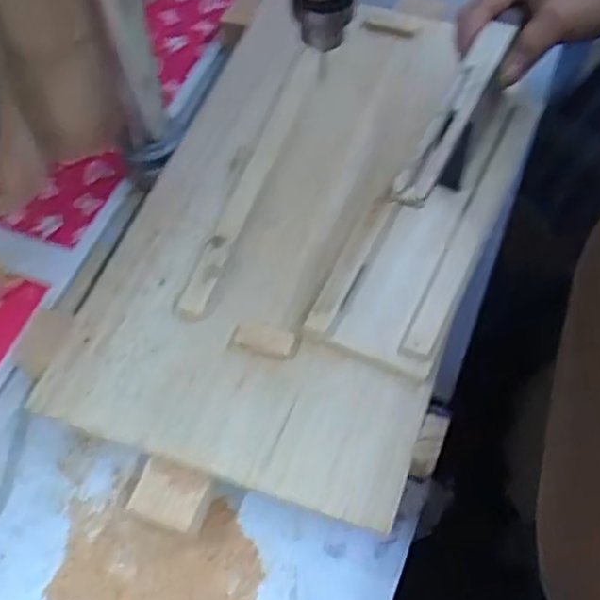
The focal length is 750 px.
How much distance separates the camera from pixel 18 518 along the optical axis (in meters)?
0.42

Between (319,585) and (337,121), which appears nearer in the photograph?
(319,585)

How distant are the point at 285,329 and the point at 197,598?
0.497ft

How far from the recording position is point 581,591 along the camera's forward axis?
286 mm

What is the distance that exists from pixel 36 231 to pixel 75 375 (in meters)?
0.14

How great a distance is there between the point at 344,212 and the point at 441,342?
0.11 metres

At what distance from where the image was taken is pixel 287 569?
399 mm

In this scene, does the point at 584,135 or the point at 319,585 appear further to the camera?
the point at 584,135

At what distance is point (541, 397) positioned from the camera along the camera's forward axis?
503mm

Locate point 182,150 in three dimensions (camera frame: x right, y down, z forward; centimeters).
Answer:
(-8.1, -10.3, 51.7)

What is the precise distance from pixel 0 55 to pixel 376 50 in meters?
0.27

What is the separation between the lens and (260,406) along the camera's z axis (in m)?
0.42

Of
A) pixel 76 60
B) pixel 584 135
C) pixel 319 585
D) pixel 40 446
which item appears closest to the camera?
pixel 319 585

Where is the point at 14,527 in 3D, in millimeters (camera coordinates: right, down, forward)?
(-156, 125, 413)

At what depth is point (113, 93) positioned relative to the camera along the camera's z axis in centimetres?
52.7

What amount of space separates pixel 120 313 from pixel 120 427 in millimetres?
73

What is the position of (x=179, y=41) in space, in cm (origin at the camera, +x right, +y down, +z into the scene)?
(-9.9, -21.4, 61.9)

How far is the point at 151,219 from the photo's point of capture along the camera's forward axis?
1.586 ft

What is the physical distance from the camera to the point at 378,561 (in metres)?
0.40

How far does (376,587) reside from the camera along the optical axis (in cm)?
39.1

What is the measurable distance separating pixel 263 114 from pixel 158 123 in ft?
0.26

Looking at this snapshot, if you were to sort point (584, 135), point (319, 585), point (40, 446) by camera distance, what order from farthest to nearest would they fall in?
point (584, 135)
point (40, 446)
point (319, 585)
